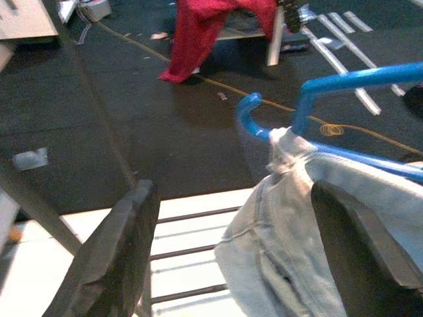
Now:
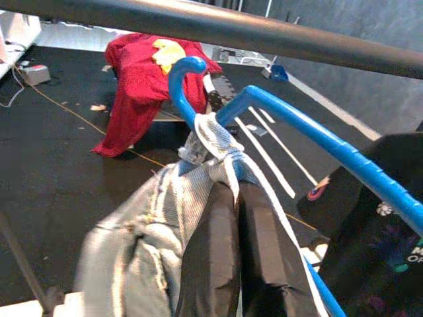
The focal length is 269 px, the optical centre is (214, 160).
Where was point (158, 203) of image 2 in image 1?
moved
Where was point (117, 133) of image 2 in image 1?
[182, 55]
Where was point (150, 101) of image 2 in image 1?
[214, 12]
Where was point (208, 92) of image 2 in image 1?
out of view
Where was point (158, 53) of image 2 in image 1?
out of view
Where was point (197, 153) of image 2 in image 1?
moved
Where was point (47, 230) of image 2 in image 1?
[132, 150]
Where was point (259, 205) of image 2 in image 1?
on the gripper
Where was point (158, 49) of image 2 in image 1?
out of view
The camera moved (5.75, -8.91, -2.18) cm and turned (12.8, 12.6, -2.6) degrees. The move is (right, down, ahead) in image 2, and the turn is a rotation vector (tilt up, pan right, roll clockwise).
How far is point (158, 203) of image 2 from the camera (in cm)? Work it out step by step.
In image 1: it moved, so can't triangulate
Depth ≈ 11.2 cm
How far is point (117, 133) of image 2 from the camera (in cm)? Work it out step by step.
In image 1: (182, 55)
Lens distortion: small
Without the rotation = (182, 55) rotated by (-12.8, -12.6, 2.6) degrees = (127, 114)
Disparity in y = 114 - 133 = -19 px
Pixels from centre = 114 - 160 = -46 px
Depth = (focal length · move down - pixels from centre · move ahead) / disparity = (269 · (-8.91) - (-46) · (-2.18)) / (-19) = (-2396.79 - 100.28) / (-19) = -2497.07 / (-19) = 131.4 cm
